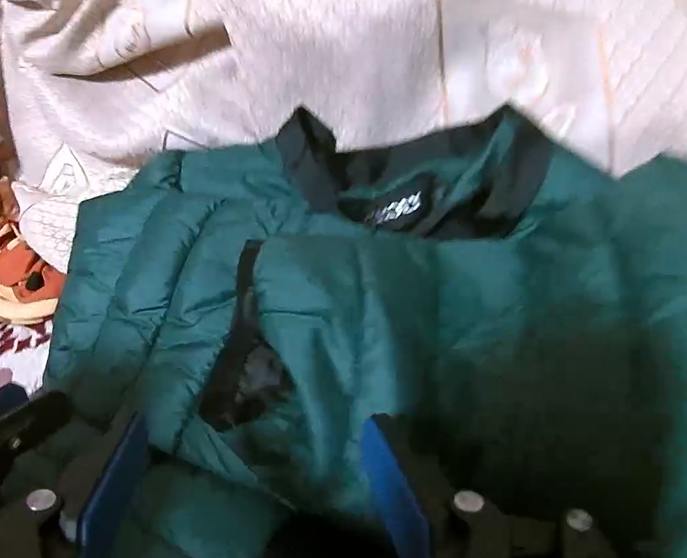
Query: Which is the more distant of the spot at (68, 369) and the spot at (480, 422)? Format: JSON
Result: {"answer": "spot at (68, 369)"}
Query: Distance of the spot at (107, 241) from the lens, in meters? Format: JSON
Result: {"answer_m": 0.253}
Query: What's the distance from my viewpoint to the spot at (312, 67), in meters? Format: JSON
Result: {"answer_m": 0.242}
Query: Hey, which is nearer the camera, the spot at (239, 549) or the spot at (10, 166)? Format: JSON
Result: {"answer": "spot at (239, 549)"}
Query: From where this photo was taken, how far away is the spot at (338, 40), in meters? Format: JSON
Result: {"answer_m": 0.221}
